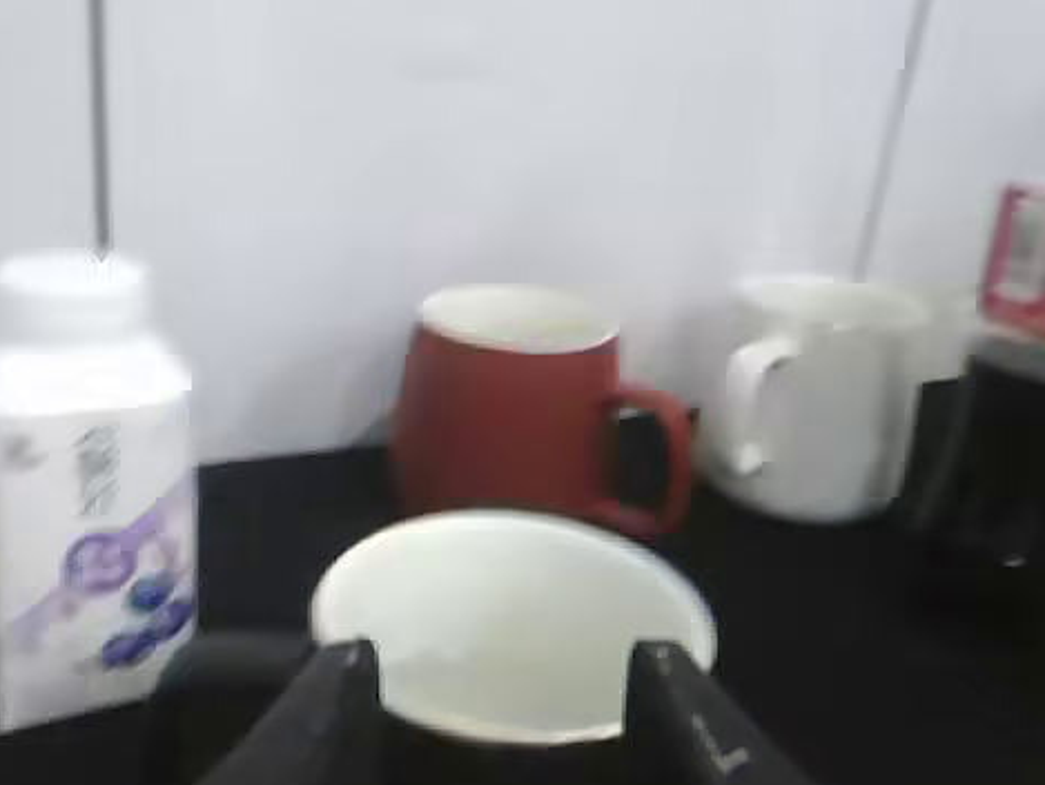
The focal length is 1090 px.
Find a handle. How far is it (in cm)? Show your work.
Pixel: (767, 355)
Edges: (733, 471), (768, 338)
Size in pixels = √((768 - 733)² + (471 - 338)²) = 138 px
Actual size ≈ 5.9 cm
Distance = focal length · actual size / size in pixels = 1090 · 5.9 / 138 = 46.6 cm
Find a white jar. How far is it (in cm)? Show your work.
Pixel: (79, 395)
Edges: (68, 253), (98, 707)
Size in pixels = √((98 - 68)² + (707 - 253)²) = 455 px
Actual size ≈ 12.9 cm
Distance = focal length · actual size / size in pixels = 1090 · 12.9 / 455 = 30.9 cm
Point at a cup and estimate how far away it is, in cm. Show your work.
Pixel: (513, 393)
Edges: (403, 391), (686, 422)
Size in pixels = √((686 - 403)² + (422 - 391)²) = 285 px
Actual size ≈ 11.0 cm
Distance = focal length · actual size / size in pixels = 1090 · 11.0 / 285 = 42.1 cm
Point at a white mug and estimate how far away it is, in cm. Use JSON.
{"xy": [805, 427], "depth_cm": 45.8}
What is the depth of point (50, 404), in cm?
28.5
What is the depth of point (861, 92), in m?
0.565
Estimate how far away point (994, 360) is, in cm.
37.1
